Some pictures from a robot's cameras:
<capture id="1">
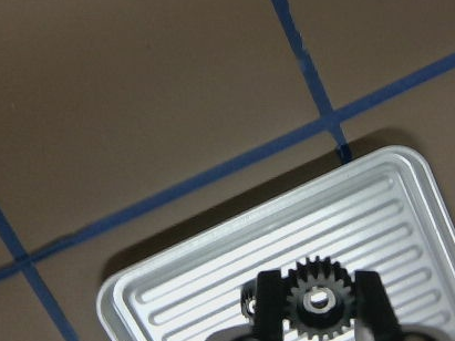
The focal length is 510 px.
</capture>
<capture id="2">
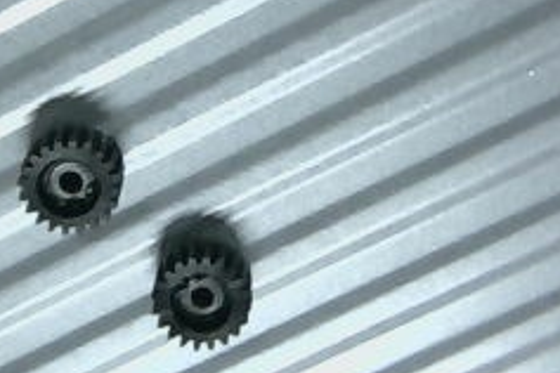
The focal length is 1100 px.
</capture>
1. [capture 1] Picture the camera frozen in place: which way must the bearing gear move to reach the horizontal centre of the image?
Left
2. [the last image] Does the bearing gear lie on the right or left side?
Left
